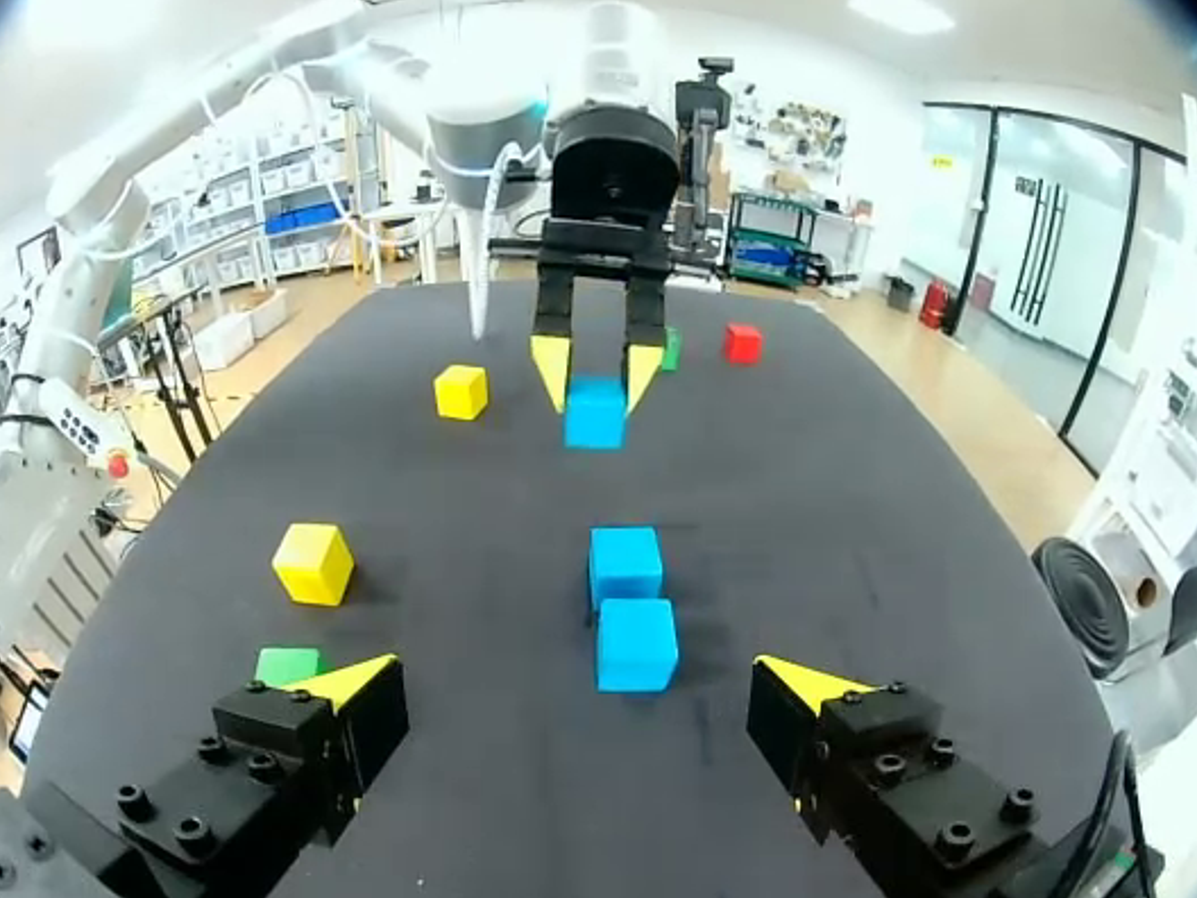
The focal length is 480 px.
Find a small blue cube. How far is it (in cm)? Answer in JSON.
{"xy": [638, 654], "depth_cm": 17.9}
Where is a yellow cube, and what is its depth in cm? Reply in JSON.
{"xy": [311, 563], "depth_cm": 20.0}
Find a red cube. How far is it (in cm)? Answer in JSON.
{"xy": [744, 341], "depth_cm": 44.6}
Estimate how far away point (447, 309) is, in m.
0.547
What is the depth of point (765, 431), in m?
0.361
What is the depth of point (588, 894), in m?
0.128
